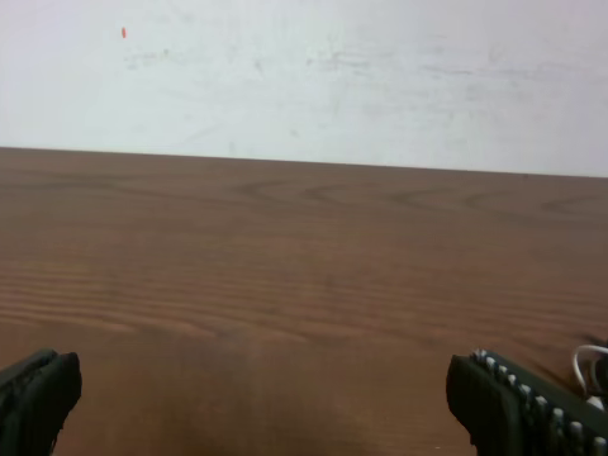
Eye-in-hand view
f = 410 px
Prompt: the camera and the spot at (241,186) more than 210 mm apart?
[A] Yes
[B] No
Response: A

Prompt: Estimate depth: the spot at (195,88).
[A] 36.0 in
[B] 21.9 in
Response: B

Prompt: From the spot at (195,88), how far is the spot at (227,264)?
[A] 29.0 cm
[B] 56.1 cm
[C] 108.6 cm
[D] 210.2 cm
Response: A

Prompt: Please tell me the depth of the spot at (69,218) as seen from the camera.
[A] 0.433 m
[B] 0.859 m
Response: A

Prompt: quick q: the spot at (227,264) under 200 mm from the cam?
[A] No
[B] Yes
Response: A

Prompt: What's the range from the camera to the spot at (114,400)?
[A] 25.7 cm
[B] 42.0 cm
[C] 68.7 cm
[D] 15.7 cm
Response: A

